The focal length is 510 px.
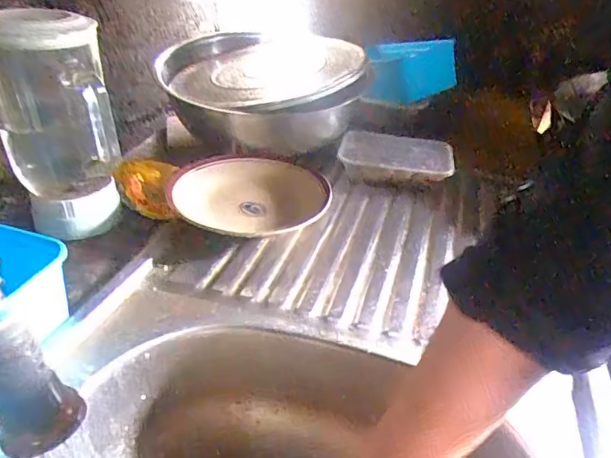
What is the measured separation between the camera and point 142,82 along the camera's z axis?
2.887ft

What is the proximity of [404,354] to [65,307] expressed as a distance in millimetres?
322

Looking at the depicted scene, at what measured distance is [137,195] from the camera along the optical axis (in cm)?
67.7

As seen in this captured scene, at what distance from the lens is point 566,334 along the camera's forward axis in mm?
332

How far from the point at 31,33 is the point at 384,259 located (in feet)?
1.417

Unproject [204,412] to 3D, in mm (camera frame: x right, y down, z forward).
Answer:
(-102, 186, 522)

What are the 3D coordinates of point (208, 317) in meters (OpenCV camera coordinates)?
(-0.096, 0.089, 0.514)

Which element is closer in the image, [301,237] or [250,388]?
[250,388]

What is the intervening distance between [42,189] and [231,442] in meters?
0.357

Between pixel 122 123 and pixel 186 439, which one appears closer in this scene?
pixel 186 439

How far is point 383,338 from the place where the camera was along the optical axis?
0.494m

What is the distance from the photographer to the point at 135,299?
0.529 metres

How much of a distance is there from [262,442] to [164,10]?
29.48 inches

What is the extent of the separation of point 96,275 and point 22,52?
0.763ft

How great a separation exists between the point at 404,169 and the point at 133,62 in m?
0.470

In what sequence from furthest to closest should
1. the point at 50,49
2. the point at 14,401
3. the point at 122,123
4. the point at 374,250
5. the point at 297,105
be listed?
the point at 122,123, the point at 297,105, the point at 374,250, the point at 50,49, the point at 14,401

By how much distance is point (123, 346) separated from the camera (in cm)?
48.2

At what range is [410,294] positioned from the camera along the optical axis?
54.8cm

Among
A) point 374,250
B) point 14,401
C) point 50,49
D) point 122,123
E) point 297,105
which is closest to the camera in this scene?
point 14,401

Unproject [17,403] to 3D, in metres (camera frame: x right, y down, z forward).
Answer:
(-0.139, 0.085, 0.258)

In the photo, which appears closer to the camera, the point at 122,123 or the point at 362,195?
the point at 362,195

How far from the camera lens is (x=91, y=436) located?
18.34 inches

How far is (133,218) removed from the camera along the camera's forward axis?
67.5 centimetres
